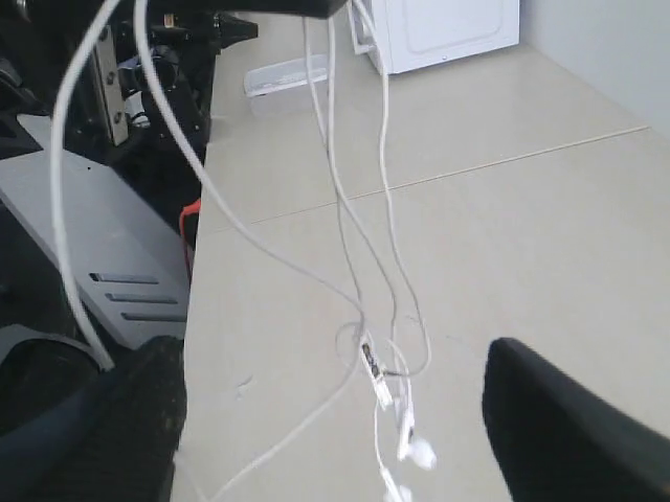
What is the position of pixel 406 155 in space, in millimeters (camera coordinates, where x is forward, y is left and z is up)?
(840, -120, 123)

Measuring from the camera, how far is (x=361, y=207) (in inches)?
29.73

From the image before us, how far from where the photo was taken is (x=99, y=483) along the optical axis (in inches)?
3.13

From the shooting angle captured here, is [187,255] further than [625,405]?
Yes

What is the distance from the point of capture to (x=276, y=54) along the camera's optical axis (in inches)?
52.28

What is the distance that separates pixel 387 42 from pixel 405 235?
0.51 meters

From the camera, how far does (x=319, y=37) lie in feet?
4.42

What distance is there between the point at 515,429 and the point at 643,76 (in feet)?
2.66

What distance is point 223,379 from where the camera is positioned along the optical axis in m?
0.56

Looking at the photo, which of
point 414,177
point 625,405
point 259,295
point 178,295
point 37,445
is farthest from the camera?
point 178,295

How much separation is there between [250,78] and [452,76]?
40.9 cm

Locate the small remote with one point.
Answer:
[374,366]

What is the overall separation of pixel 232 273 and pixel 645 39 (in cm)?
65.6

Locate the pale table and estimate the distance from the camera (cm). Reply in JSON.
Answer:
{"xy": [544, 241], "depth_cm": 63.4}

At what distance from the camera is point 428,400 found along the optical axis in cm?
50.5

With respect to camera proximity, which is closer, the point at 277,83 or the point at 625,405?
the point at 625,405

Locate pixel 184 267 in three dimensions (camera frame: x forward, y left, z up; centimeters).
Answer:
(139.2, 39.9, -9.9)

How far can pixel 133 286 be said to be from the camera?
1375 mm

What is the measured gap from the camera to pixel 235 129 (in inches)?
40.89
